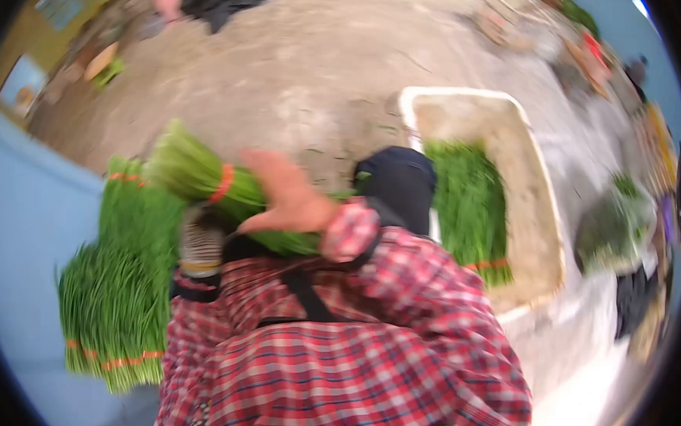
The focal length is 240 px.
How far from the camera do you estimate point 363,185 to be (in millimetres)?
489

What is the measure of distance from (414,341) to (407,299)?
0.087 metres

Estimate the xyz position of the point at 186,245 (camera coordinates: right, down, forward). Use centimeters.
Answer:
(-22.4, 5.1, 29.4)

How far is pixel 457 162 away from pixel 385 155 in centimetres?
44.5

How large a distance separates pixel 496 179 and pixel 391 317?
71.2 cm

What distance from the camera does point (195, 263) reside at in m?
0.300

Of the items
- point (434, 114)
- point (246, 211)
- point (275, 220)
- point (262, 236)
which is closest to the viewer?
point (275, 220)

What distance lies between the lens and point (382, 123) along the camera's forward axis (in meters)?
0.927

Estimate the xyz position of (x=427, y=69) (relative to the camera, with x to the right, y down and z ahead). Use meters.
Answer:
(0.434, -0.692, 0.958)

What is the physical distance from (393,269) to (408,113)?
44.8 cm

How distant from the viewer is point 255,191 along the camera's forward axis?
0.314 m

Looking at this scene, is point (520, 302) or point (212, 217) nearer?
point (212, 217)

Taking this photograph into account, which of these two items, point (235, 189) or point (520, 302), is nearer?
point (235, 189)

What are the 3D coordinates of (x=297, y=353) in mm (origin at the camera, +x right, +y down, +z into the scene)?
(-41, 140, 204)

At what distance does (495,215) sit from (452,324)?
0.677m

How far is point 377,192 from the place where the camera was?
467 mm

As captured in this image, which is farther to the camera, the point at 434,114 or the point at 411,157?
the point at 434,114

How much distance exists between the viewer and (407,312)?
10.91 inches

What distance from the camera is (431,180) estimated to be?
46.6cm

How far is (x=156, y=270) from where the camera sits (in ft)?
2.058

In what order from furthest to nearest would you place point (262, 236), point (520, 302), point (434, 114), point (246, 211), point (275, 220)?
point (434, 114), point (520, 302), point (262, 236), point (246, 211), point (275, 220)

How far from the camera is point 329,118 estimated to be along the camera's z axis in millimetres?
960

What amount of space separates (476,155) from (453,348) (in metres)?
0.757
